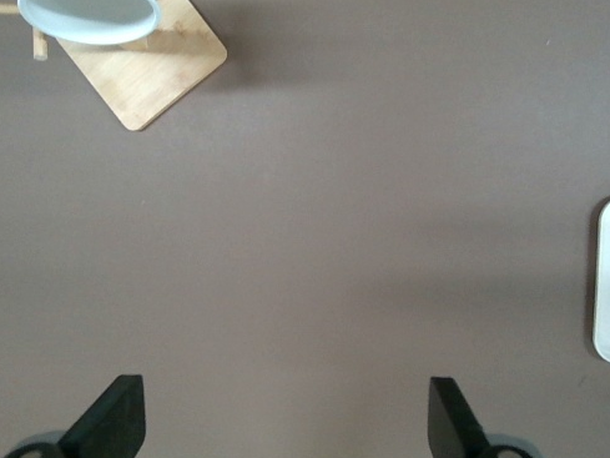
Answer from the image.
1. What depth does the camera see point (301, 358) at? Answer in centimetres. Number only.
65.3
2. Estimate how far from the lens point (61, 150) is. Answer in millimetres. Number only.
633
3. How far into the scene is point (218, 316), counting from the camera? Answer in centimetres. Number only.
65.2
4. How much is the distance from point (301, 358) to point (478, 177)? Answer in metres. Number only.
0.332
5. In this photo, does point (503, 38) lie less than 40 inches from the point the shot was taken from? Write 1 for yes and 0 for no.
1
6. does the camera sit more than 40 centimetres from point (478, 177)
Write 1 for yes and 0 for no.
1
